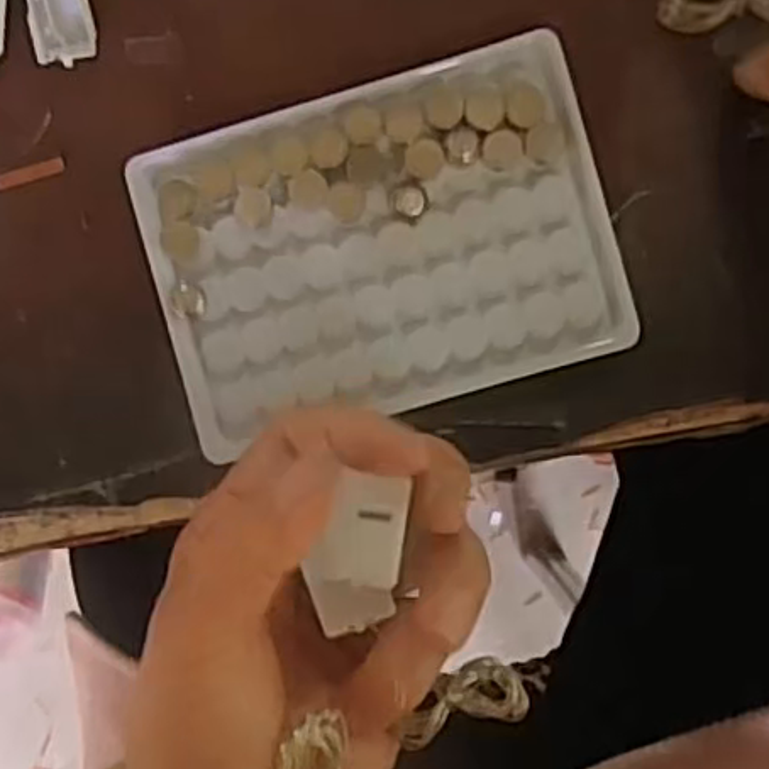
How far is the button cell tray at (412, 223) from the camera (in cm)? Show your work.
Edge pixels: (162, 310), (602, 186)
Actual size ≈ 13.3 cm
Apparent size = √((602 - 162)² + (310 - 186)²) = 457 px
Focal length ≈ 1040 px
Distance = focal length · actual size / apparent size = 1040 · 13.3 / 457 = 30.3 cm
